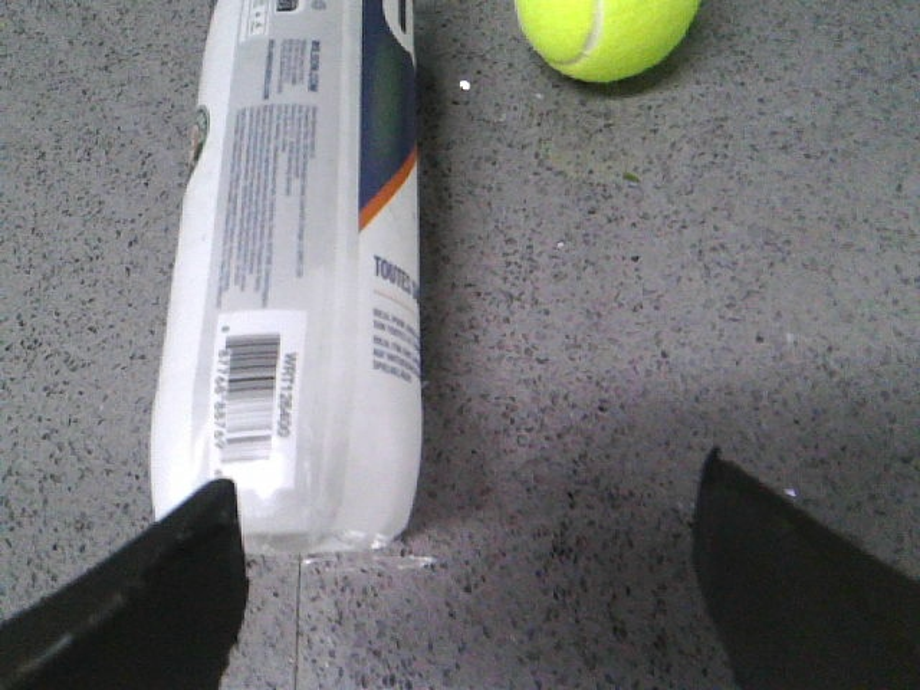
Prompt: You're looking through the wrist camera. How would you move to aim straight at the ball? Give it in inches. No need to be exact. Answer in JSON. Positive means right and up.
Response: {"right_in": 2, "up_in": 3}

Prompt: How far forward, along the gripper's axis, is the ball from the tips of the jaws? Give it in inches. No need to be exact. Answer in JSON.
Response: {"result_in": 6}

